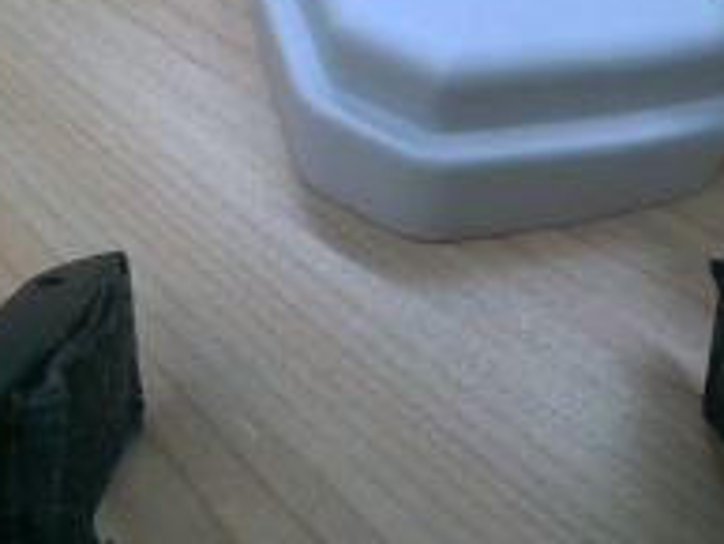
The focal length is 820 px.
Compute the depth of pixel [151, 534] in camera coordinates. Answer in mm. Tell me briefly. About 99mm from the camera.
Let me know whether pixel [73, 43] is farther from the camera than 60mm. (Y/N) Y
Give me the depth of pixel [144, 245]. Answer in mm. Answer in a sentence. It's 117mm away.
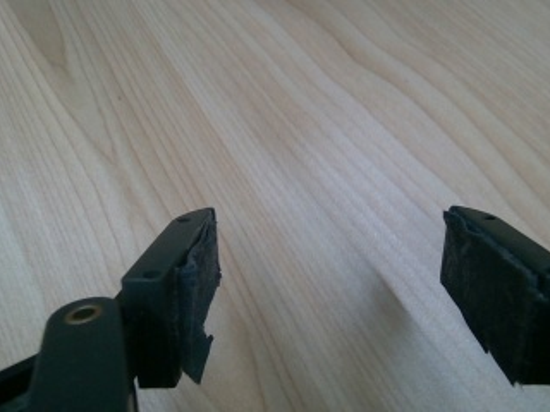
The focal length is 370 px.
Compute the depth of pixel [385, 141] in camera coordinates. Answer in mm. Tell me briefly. About 145mm from the camera.
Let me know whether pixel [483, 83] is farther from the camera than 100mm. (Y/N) Y
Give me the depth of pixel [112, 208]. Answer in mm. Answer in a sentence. It's 133mm away.
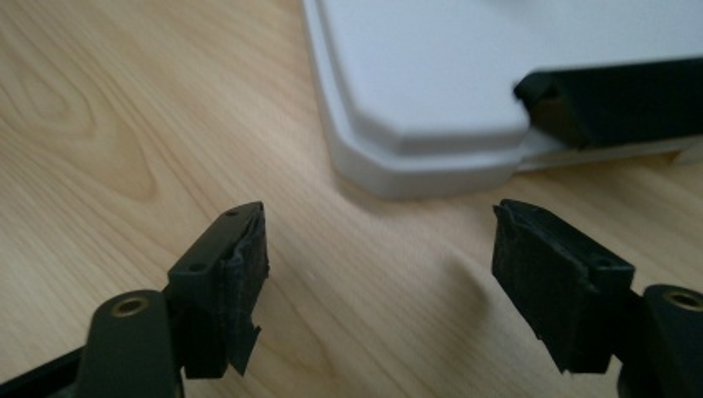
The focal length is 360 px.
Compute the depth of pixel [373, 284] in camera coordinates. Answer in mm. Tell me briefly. About 111mm from the camera.
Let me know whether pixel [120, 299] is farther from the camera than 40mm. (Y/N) Y
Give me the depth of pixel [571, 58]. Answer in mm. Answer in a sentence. It's 120mm away.
